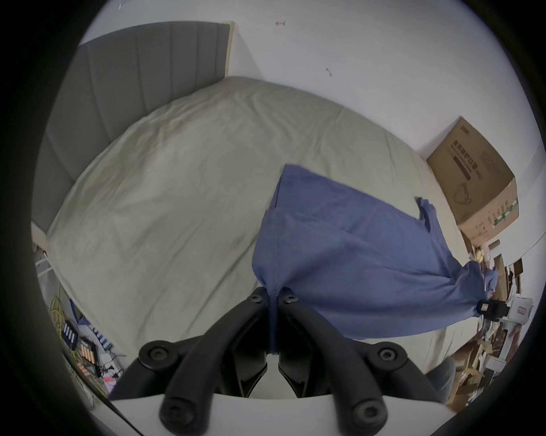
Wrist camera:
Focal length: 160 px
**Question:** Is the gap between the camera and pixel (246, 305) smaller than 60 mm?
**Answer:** no

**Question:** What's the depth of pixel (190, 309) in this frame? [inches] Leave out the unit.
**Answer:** 6.3

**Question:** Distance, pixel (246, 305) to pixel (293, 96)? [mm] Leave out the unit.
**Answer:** 823

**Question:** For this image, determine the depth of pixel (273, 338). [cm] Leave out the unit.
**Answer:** 8.0

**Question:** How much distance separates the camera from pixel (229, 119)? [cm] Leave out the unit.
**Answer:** 38.8

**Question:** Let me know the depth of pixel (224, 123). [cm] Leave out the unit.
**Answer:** 37.1

